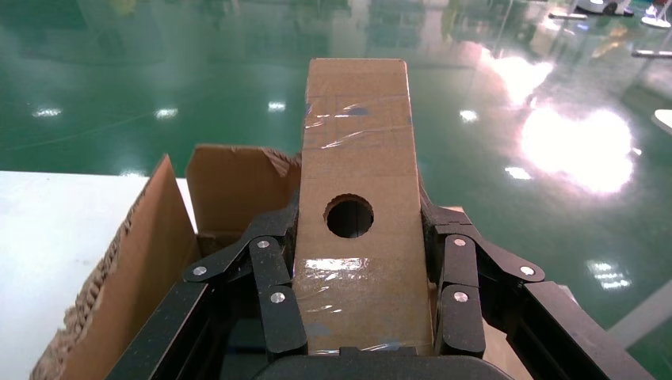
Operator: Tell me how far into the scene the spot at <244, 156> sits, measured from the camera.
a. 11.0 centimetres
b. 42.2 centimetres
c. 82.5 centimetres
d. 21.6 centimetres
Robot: b
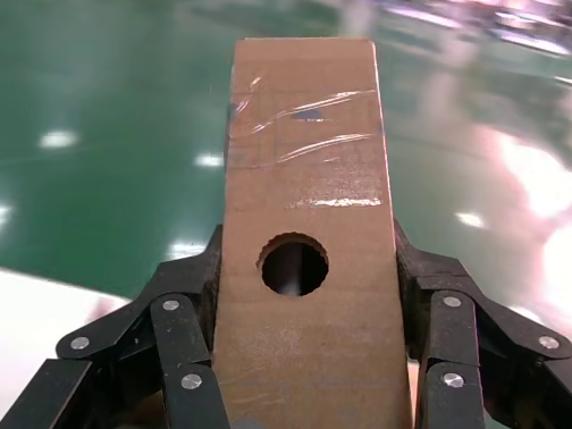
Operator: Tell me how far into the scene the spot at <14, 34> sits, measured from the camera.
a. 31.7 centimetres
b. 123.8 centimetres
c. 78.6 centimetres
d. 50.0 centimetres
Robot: b
